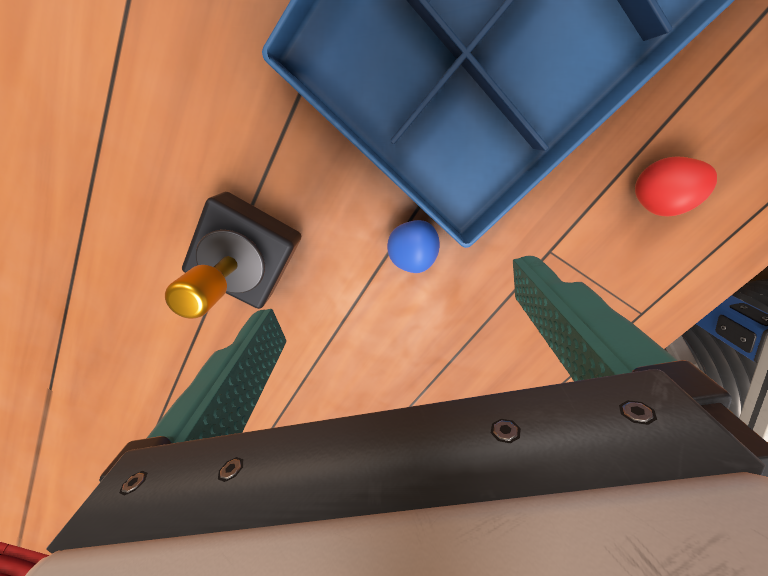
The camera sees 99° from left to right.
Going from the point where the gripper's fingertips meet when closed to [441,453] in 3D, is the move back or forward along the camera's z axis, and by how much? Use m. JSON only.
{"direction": "back", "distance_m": 0.099}

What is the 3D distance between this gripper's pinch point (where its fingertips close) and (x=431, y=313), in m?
0.120

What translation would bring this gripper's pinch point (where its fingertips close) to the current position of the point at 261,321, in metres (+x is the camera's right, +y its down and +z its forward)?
(-0.058, 0.008, -0.008)

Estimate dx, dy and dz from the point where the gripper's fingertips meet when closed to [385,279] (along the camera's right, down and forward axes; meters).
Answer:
(-0.002, -0.014, 0.101)

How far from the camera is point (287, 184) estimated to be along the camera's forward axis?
0.223 m

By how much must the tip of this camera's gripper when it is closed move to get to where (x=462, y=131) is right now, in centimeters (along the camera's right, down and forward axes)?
(4.5, -10.4, 5.0)

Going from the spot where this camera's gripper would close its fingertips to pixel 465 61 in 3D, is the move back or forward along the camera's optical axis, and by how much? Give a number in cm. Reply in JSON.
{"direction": "forward", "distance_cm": 2.5}

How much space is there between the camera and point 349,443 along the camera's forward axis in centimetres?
6.0

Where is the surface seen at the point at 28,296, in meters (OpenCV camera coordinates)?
(-0.290, 0.007, 0.266)

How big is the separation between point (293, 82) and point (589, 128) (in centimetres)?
16.4

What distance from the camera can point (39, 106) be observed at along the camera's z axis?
0.672 feet

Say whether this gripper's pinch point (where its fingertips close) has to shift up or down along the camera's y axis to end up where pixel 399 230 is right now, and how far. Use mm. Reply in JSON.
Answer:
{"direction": "up", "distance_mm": 45}

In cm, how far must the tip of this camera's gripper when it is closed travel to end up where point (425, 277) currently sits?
10.4

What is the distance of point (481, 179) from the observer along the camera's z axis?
215 mm

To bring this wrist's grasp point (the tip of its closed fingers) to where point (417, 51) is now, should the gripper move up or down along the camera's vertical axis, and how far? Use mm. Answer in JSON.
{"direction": "up", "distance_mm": 141}

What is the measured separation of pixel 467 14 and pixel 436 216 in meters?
0.108

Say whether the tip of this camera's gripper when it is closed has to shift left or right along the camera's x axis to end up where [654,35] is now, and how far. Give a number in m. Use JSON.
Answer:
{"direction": "right", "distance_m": 0.139}

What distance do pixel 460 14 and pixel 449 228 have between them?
11.5 cm

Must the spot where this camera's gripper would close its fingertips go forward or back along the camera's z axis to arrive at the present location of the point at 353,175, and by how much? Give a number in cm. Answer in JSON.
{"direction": "forward", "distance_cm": 6.7}

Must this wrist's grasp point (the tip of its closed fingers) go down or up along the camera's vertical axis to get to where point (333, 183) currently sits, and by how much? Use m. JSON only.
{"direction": "up", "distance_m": 0.078}
